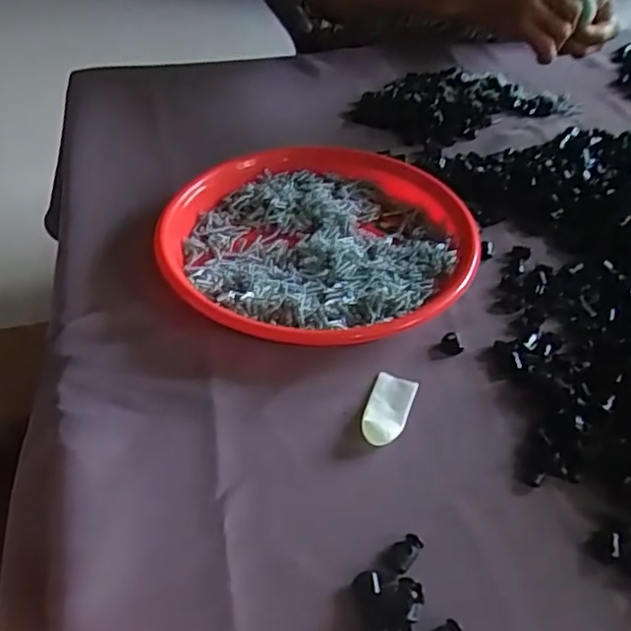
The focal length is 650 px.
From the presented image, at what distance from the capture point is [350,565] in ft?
1.082

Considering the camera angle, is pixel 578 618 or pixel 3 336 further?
pixel 3 336

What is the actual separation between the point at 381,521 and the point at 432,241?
23.1cm

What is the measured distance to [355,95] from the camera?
701 mm

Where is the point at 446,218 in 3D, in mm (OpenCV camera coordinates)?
(106, -78, 524)

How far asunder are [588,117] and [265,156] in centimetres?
33.4

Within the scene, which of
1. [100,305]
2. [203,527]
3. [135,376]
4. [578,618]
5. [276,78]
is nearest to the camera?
[578,618]

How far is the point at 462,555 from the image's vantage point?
0.335 meters

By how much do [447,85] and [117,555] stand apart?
56.9 cm

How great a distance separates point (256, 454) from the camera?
14.95 inches

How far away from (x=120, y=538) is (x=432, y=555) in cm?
16.3

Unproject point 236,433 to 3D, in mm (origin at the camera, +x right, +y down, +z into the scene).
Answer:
(-47, 71, 390)

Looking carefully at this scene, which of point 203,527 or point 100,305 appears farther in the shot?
point 100,305

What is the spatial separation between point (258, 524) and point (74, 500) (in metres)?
0.103

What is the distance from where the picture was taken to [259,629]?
0.309m

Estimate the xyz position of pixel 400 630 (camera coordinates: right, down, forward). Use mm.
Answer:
(40, 147, 303)

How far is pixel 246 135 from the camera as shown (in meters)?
0.725

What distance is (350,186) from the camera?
55.7 cm

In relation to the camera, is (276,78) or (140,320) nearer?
(140,320)

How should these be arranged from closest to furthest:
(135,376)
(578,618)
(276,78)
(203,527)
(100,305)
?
(578,618) < (203,527) < (135,376) < (100,305) < (276,78)

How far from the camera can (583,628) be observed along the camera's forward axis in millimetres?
310

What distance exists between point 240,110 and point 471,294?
366 mm

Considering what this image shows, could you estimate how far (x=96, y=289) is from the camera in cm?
47.6
